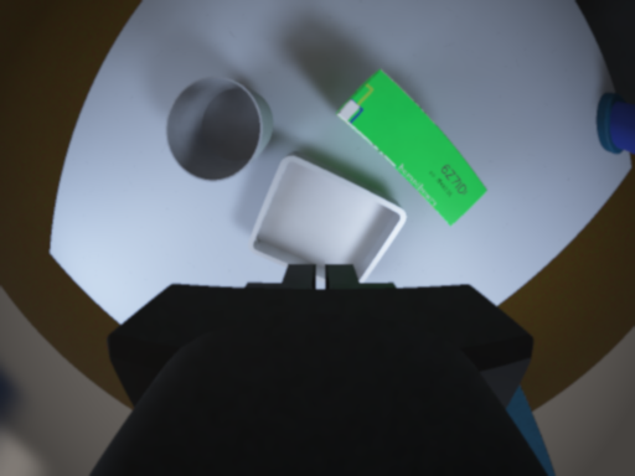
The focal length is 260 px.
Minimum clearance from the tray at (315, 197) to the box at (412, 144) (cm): 2 centimetres
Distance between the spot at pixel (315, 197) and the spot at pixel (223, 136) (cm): 11 centimetres
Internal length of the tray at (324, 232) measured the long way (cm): 12 centimetres
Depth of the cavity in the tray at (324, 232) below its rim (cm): 2 centimetres
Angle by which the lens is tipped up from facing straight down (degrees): 28 degrees
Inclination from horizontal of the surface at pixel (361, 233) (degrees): 0 degrees
